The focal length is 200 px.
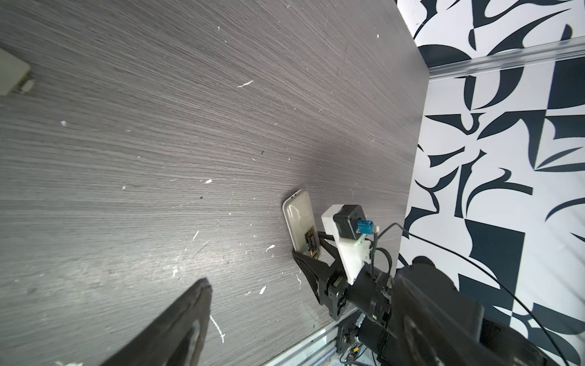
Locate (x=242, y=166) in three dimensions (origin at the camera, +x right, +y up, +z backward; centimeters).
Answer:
(-7.2, 1.0, -25.8)

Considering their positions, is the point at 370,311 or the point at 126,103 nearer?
the point at 126,103

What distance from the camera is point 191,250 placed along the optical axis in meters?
0.23

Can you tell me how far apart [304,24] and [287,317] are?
1.440 feet

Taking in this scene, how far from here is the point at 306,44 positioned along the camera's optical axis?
30.7 cm

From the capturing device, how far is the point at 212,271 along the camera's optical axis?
0.810ft

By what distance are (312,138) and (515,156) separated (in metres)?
0.66

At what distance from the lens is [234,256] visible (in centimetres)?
26.5

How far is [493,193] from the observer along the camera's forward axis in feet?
2.04

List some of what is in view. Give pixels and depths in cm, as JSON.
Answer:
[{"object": "remote control", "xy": [299, 215], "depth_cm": 30.6}]

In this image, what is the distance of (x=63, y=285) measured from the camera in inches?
6.39

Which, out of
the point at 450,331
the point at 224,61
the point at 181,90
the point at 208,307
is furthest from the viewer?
the point at 224,61

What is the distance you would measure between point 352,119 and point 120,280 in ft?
1.34

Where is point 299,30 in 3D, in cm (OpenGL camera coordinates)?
(0.0, 19.4, -29.6)

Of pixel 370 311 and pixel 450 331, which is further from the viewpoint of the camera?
pixel 370 311

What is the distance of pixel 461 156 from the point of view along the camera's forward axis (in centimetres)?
68.6

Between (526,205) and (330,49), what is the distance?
0.68 metres

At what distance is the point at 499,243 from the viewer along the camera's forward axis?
598mm
